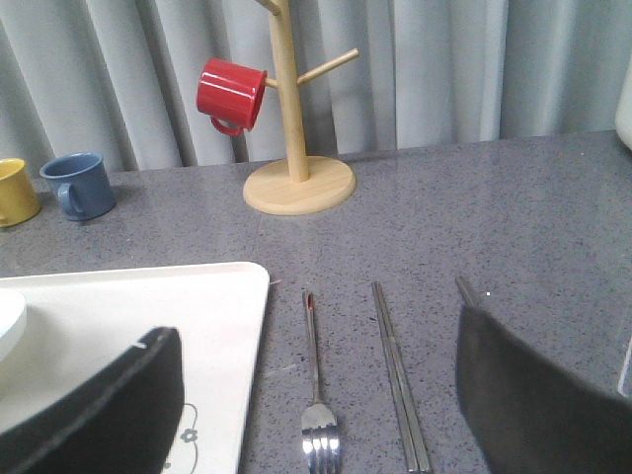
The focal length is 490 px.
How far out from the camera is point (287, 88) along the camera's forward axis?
56.7cm

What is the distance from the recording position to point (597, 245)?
1.555ft

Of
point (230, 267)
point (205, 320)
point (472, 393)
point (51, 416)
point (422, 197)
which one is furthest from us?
point (422, 197)

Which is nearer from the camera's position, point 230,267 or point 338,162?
point 230,267

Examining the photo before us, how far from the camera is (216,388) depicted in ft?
1.23

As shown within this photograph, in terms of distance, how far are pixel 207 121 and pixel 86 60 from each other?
18.3 cm

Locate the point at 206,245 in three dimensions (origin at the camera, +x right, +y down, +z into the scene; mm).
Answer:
(-119, 22, 547)

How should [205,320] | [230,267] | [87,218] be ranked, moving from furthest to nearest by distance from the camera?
[87,218] → [230,267] → [205,320]

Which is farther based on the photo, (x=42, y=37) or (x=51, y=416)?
(x=42, y=37)

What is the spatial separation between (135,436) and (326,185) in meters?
0.54

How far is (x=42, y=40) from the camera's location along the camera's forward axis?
658 millimetres

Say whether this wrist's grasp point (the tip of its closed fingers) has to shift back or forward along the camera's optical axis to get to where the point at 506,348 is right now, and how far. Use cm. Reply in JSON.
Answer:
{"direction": "back", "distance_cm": 2.1}

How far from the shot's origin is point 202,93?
564mm

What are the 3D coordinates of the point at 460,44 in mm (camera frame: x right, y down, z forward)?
(197, -241, 653)

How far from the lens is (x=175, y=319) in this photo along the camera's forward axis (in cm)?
44.5

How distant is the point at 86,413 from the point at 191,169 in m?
0.68

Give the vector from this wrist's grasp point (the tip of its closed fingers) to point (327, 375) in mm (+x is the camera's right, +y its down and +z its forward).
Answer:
(8, 83, 258)

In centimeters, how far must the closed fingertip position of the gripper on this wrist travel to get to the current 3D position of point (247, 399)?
25.8

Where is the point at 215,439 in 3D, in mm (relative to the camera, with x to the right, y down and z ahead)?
(-67, 147, 337)

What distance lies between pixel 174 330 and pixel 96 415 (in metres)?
0.04

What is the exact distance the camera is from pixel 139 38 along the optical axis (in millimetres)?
663

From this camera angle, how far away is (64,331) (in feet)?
1.47

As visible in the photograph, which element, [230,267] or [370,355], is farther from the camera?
[230,267]

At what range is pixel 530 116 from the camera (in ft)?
2.30

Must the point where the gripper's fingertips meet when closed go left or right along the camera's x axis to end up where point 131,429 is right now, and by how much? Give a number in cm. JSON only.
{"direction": "left", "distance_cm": 3.5}

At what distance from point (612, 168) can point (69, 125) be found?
2.440ft

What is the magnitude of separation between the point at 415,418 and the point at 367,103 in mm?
475
